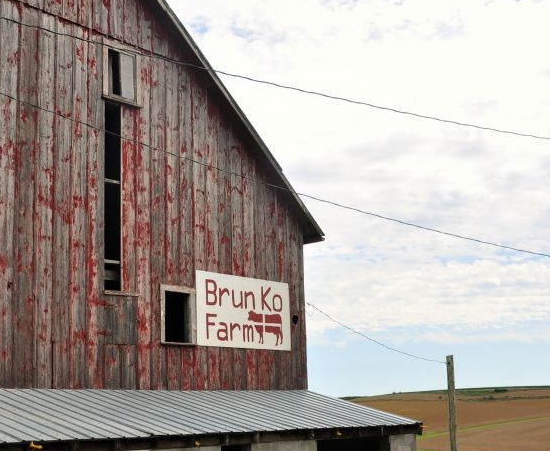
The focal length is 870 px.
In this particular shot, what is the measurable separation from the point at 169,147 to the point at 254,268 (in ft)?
12.1

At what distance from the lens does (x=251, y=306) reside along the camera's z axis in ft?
68.2

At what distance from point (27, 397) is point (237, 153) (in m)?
8.46

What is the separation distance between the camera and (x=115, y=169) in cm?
1854

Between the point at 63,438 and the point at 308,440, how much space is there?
6.32 m

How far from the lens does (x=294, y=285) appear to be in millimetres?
22161

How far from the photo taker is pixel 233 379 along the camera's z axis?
20.1m

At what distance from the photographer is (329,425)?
703 inches

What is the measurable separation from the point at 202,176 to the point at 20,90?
16.2 feet

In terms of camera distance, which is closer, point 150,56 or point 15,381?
point 15,381

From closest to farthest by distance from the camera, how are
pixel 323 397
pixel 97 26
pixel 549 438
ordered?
pixel 97 26 → pixel 323 397 → pixel 549 438

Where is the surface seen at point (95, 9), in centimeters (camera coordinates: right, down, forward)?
(-379, -455, 1835)

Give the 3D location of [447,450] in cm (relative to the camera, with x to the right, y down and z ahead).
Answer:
(1226, 1601, 6163)

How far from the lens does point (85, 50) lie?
59.2 feet

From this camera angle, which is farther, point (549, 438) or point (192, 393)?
point (549, 438)

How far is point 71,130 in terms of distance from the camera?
17.5m

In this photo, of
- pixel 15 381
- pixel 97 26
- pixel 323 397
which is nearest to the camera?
pixel 15 381

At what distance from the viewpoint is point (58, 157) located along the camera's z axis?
673 inches

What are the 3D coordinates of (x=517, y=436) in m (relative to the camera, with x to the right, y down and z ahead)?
(18.51, 16.14, 66.55)

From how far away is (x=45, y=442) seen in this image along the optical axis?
12347mm

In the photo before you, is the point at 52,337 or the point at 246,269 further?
the point at 246,269

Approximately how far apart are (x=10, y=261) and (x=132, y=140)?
422 centimetres

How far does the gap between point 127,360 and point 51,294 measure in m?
2.29
